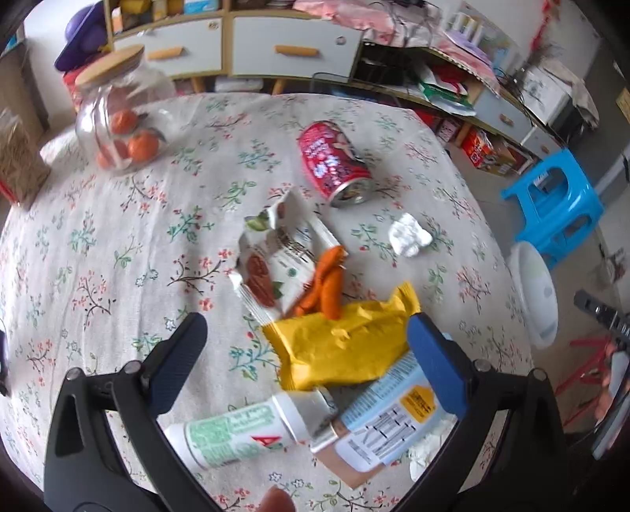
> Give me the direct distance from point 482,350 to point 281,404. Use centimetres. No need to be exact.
Looks like 21 centimetres.
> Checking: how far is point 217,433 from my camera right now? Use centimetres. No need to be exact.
Approximately 10 centimetres.
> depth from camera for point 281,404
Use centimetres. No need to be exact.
Somewhere near 12 centimetres.
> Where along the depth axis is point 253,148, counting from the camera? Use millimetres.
Close to 255 millimetres.
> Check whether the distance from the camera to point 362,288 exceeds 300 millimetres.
no
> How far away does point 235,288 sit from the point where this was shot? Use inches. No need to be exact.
About 7 inches from the camera.
